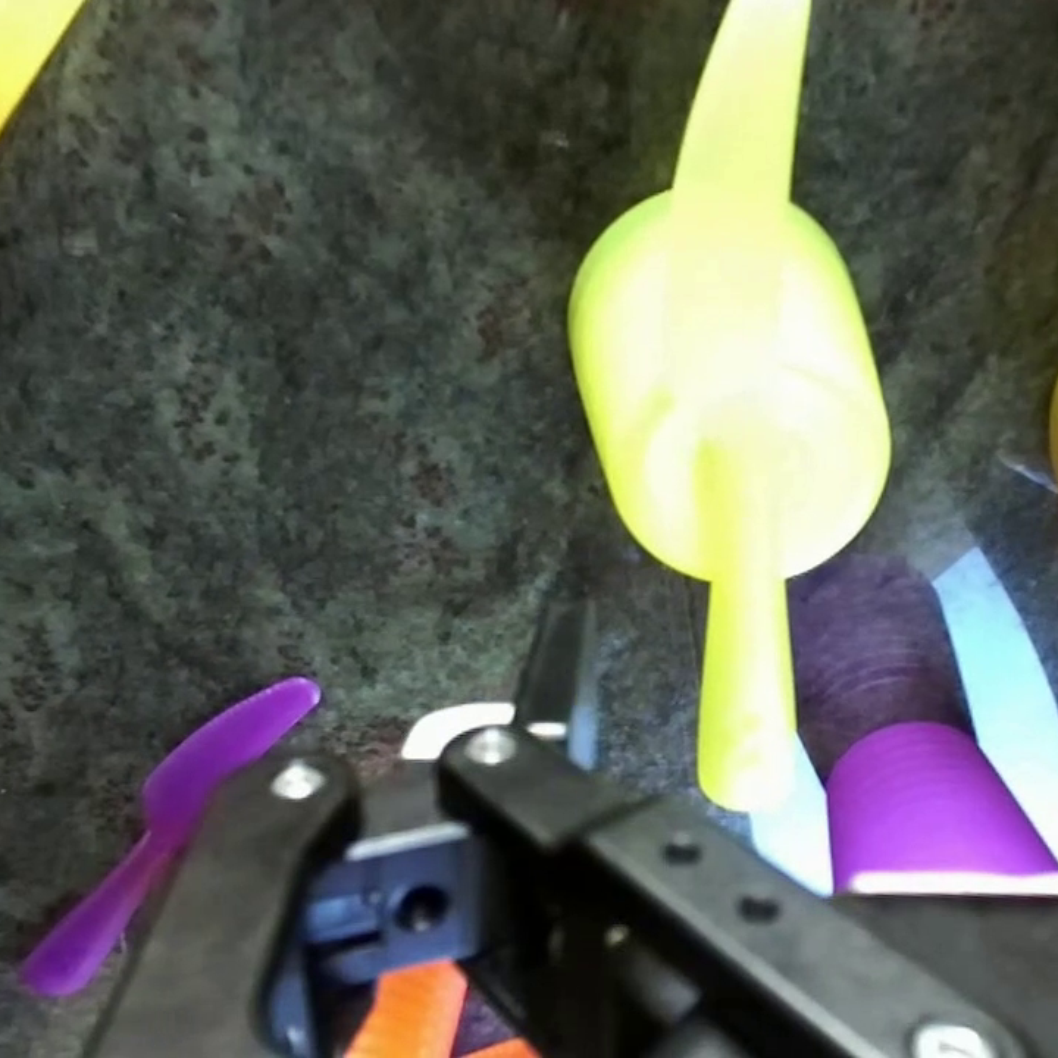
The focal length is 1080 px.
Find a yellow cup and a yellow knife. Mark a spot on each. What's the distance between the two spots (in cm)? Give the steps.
Yellow cup: pixel (835, 397), depth ≈ 20.7 cm
Yellow knife: pixel (738, 366), depth ≈ 20.1 cm
Offset in the image plane ≈ 2.0 cm
Depth offset = 20.7 - 20.1 = 0.6 cm
Straight-line distance = √(offset in the image plane² + depth offset²) = √(2.0² + 0.6²) = 2.1 cm
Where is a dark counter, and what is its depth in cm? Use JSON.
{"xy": [319, 382], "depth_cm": 28.5}
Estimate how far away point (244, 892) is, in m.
0.091
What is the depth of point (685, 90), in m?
0.254
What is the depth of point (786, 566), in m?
0.226
